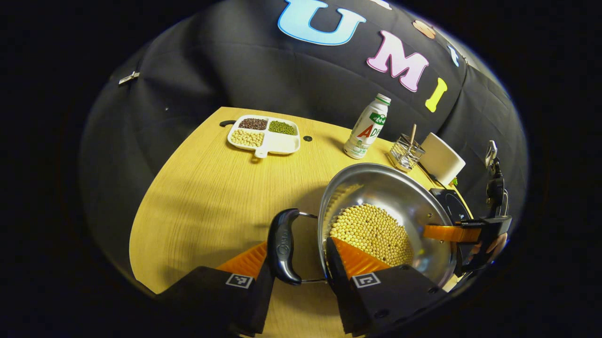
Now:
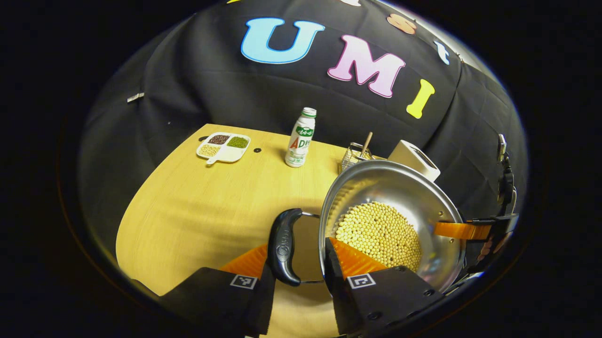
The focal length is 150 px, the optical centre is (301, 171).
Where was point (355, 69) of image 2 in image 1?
[390, 63]
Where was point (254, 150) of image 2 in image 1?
[304, 138]
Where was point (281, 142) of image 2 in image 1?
[325, 130]
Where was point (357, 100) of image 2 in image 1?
[388, 91]
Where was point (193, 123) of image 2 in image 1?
[201, 107]
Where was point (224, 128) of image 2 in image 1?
[249, 111]
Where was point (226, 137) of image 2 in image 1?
[262, 121]
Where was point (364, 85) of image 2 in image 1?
[396, 78]
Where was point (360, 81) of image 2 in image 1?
[393, 74]
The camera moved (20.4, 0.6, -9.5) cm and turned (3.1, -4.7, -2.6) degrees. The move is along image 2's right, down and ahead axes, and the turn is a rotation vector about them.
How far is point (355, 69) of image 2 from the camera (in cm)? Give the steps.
Same point in image 1: (390, 63)
Lens distortion: too large to triangulate
Estimated depth ~ 48.1 cm
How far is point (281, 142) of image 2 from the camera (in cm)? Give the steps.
Same point in image 1: (325, 130)
Lens distortion: too large to triangulate
Estimated depth ~ 57.8 cm
